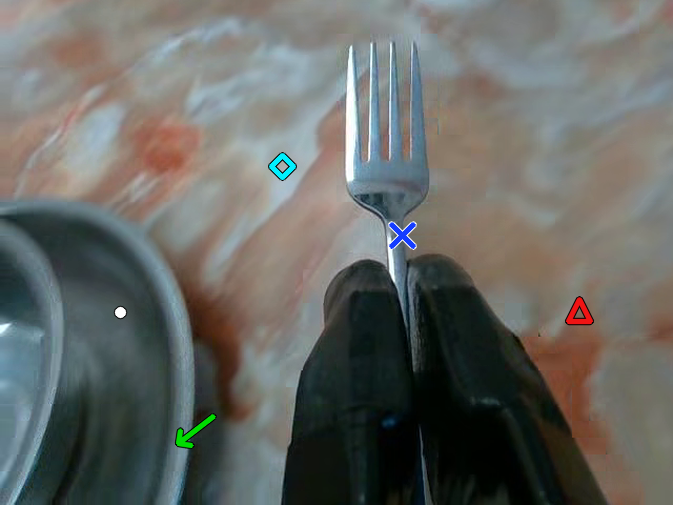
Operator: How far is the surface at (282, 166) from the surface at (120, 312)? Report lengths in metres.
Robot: around 0.096 meters
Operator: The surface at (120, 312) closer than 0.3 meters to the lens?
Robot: yep
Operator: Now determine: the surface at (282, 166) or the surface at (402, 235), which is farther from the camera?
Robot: the surface at (282, 166)
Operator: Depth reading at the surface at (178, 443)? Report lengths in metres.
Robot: around 0.120 meters
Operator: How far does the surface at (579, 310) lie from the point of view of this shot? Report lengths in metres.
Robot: around 0.152 meters
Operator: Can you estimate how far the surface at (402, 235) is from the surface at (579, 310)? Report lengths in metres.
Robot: around 0.080 meters
